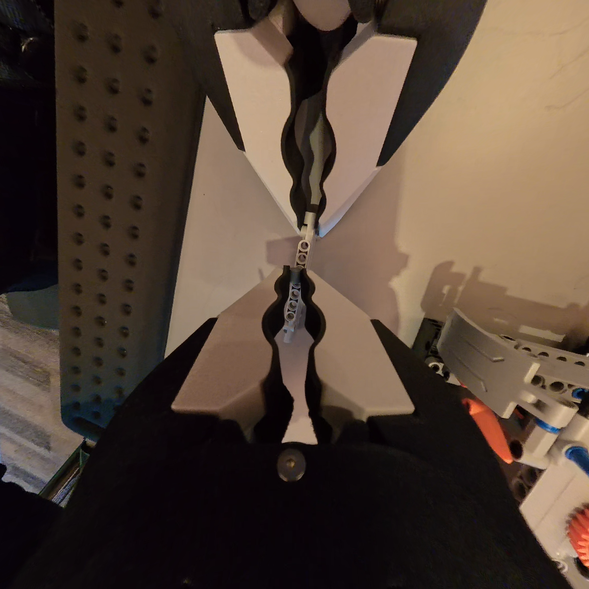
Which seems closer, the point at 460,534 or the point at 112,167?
the point at 460,534

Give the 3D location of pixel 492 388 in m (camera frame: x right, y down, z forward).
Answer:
(0.075, 0.036, 0.094)

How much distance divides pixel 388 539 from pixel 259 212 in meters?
0.174

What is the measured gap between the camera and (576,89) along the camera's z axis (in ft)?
0.408

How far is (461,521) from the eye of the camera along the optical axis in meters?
0.043

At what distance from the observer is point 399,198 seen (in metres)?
0.155

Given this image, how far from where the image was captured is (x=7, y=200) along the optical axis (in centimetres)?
17.5

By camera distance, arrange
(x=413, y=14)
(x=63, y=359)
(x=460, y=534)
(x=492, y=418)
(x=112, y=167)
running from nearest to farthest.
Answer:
(x=460, y=534) → (x=413, y=14) → (x=492, y=418) → (x=112, y=167) → (x=63, y=359)

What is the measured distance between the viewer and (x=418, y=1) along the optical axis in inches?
2.56

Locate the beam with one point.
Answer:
(291, 306)

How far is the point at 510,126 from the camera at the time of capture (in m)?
0.134

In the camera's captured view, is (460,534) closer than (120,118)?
Yes

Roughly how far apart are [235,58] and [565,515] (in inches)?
7.57

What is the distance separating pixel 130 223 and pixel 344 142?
16.2 cm

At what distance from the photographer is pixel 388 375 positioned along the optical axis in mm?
72

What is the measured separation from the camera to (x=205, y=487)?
46 mm

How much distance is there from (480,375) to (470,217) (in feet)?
0.326

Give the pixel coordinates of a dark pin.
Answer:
(295, 275)

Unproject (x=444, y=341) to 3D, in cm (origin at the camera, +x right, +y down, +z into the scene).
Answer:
(7.7, 2.4, 12.6)
